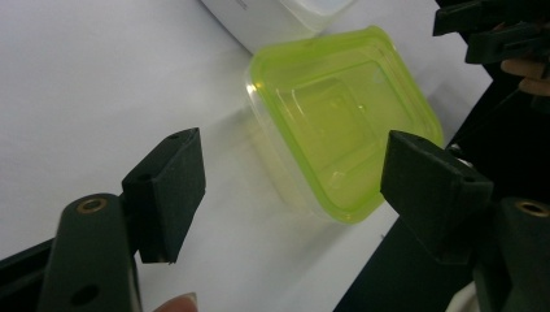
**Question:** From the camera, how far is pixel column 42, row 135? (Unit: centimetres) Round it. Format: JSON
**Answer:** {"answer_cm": 14}

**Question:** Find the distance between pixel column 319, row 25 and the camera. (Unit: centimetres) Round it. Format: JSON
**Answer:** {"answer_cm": 18}

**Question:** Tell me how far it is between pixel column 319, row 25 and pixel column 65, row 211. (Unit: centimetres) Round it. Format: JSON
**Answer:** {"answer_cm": 16}

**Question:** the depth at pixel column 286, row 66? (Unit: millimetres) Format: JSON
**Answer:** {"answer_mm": 168}

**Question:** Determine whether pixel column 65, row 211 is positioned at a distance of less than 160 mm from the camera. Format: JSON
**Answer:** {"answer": true}

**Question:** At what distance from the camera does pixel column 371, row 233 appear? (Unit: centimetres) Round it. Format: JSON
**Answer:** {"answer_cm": 22}

